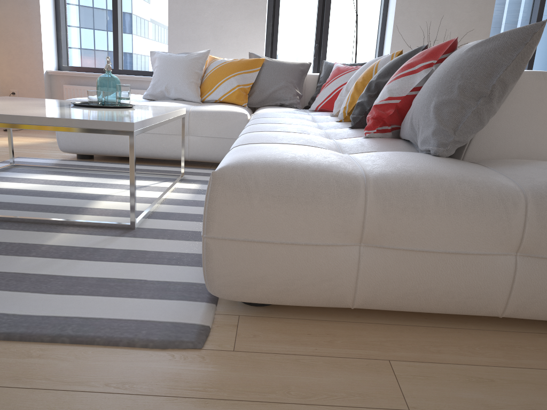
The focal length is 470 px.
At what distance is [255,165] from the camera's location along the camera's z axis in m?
1.23

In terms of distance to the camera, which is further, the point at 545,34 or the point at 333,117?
the point at 545,34

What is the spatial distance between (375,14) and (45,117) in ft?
14.3

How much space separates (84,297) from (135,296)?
139mm

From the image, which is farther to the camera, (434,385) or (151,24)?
(151,24)

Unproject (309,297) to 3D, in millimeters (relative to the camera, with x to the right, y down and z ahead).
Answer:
(97, 249, 1274)

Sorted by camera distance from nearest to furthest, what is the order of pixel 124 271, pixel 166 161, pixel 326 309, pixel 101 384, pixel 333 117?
pixel 101 384
pixel 326 309
pixel 124 271
pixel 333 117
pixel 166 161

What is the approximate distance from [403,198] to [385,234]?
10 cm

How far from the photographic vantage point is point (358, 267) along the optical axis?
1241 millimetres

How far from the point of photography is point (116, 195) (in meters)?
2.44

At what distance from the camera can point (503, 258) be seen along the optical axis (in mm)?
1239

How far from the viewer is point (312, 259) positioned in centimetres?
123

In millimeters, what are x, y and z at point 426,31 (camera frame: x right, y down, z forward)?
(1568, -1781, 4853)

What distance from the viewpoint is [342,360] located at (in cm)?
113

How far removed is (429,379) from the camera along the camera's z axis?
1075mm

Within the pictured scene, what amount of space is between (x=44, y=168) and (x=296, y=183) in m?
2.32

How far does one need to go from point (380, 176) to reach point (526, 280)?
47 cm

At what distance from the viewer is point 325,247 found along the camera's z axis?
48.1 inches

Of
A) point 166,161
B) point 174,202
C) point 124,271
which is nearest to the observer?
point 124,271

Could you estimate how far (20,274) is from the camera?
4.77 ft

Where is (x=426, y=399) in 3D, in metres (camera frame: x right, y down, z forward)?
(0.32, 0.41, 1.01)

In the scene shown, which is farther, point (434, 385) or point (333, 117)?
point (333, 117)

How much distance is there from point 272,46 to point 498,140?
4.03 meters
